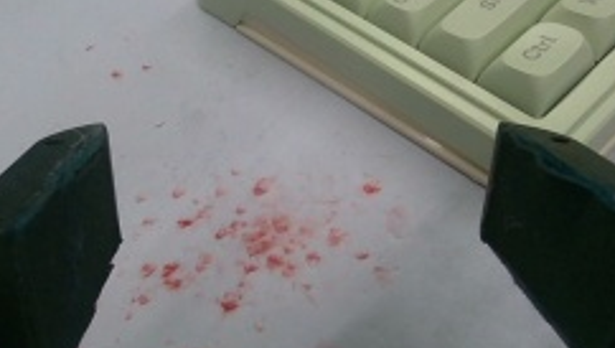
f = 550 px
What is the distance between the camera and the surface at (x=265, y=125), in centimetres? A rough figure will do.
The estimated depth of the surface at (x=265, y=125) from the camera is 18 cm.

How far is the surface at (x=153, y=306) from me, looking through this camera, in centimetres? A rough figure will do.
The surface at (x=153, y=306) is at a depth of 15 cm.

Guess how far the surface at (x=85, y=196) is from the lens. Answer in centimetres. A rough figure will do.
The distance from the camera to the surface at (x=85, y=196) is 9 cm.

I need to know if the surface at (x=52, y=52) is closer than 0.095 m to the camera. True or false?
False

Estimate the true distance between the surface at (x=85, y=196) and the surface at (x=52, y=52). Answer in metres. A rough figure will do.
A string stretched from the surface at (x=85, y=196) to the surface at (x=52, y=52) would measure 0.16 m.

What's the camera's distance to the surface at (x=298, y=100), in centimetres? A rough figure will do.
The depth of the surface at (x=298, y=100) is 18 cm.

